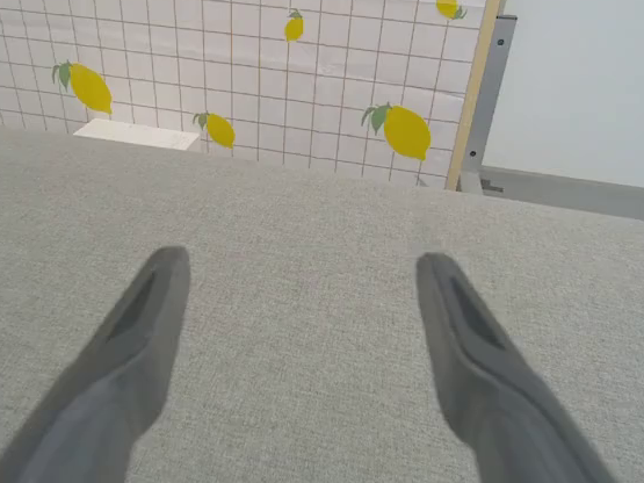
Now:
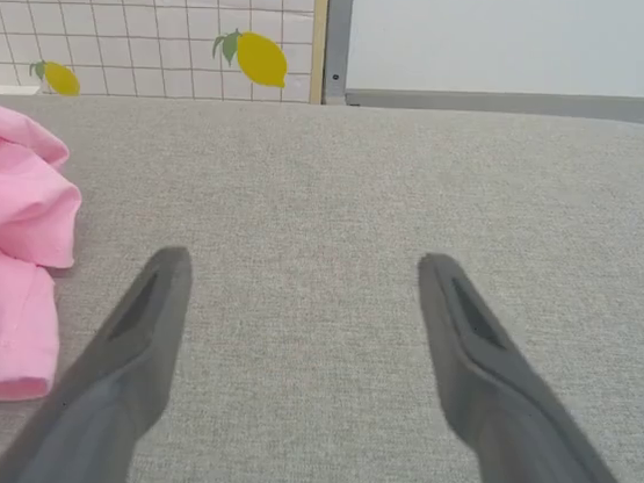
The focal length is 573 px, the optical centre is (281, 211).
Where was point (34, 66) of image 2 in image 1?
[198, 116]
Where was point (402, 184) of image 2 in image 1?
[586, 290]
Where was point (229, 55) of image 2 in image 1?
[376, 125]
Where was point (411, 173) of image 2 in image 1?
[594, 281]
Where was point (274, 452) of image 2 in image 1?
out of view
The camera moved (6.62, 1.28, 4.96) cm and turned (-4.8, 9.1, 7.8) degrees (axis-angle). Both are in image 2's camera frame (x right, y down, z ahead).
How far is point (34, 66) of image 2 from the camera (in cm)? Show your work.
Match in image 1: (198, 116)
Lens distortion: small
Corrected for the turn = (198, 116) rotated by (4.8, -9.1, -7.8) degrees = (84, 81)
Parallax in x = 84 - 34 = 50 px
Pixels from centre = 84 - 281 = -197 px
Depth = (focal length * move right - pixels from centre * move ahead) / parallax = (573 * 6.62 - (-197) * 4.96) / 50 = (3793.26 - (-977.12)) / 50 = 4770.38 / 50 = 95.4 cm
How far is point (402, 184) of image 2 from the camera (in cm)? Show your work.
Match in image 1: (586, 290)
Lens distortion: small
Corrected for the turn = (586, 290) rotated by (4.8, -9.1, -7.8) degrees = (481, 205)
Parallax in x = 481 - 402 = 79 px
Pixels from centre = 481 - 281 = 200 px
Depth = (focal length * move right - pixels from centre * move ahead) / parallax = (573 * 6.62 - 200 * 4.96) / 79 = (3793.26 - 992) / 79 = 2801.26 / 79 = 35.5 cm
